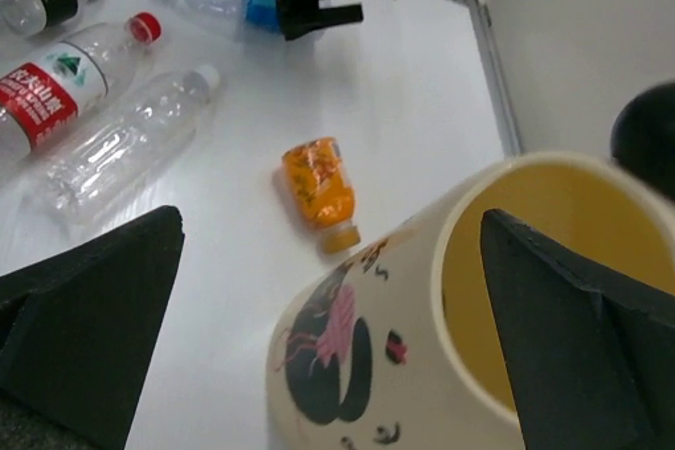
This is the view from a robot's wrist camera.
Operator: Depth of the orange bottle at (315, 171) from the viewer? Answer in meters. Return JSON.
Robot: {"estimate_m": 0.537}
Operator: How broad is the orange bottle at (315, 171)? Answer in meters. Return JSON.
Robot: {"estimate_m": 0.058}
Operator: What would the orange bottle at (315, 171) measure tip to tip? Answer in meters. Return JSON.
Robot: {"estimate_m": 0.118}
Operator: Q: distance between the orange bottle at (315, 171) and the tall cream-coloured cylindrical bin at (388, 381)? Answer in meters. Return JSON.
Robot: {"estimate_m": 0.259}
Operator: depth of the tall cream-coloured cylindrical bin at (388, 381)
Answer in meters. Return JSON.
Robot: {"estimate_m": 0.316}
